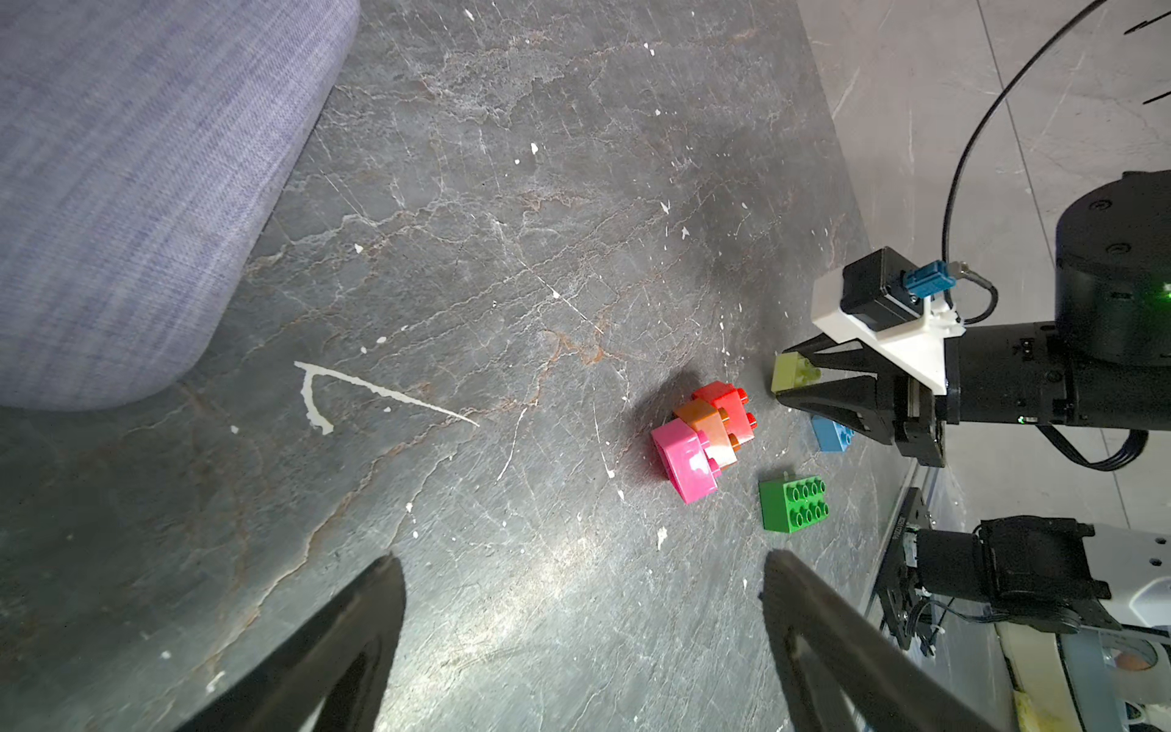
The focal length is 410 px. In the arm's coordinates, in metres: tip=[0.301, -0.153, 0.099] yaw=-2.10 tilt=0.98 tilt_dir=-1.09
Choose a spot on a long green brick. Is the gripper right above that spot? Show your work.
Long green brick: pixel (794, 507)
Spot straight below the gripper: (448, 545)
Error right in the image ≈ 0.253 m
Error up in the image ≈ 0.007 m
Image right, in the arm's axes = (cos(yaw), sin(yaw)) = (cos(-2.10), sin(-2.10)) = (-0.505, -0.863)
Image up, in the arm's axes = (-sin(yaw), cos(yaw)) = (0.863, -0.505)
Move = error right × image right + error up × image up = 0.253 × (-0.505, -0.863) + 0.007 × (0.863, -0.505) = (-0.122, -0.222) m
New position = tip + move = (0.301, -0.153) + (-0.122, -0.222) = (0.179, -0.375) m
Length of the move = √((-0.122)² + (-0.222)²) = 0.253 m
Lined up (within 0.02 m)? 0.253 ≥ 0.02, so no
